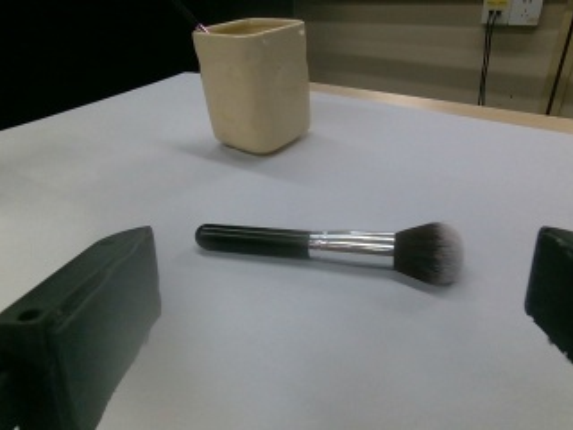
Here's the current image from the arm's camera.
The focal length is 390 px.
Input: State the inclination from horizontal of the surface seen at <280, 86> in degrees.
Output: 90
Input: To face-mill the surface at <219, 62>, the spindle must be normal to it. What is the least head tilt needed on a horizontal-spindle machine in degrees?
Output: 3
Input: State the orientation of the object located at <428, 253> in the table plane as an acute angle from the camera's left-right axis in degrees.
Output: 19
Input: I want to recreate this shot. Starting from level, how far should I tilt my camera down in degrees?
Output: 34
